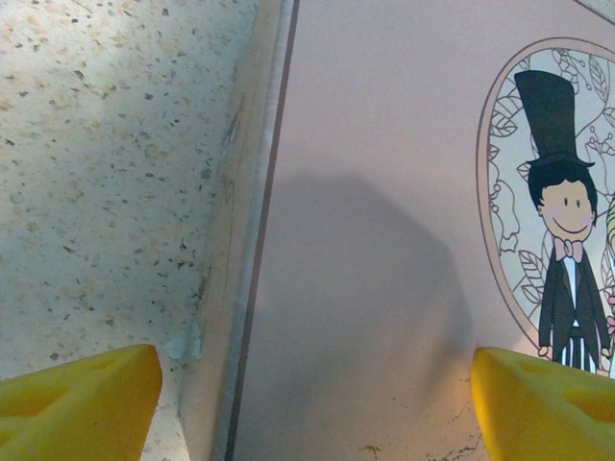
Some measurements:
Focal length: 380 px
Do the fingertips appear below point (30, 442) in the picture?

no

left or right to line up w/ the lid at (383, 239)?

right

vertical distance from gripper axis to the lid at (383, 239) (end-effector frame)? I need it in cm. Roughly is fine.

3 up

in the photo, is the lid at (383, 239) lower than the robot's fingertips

no

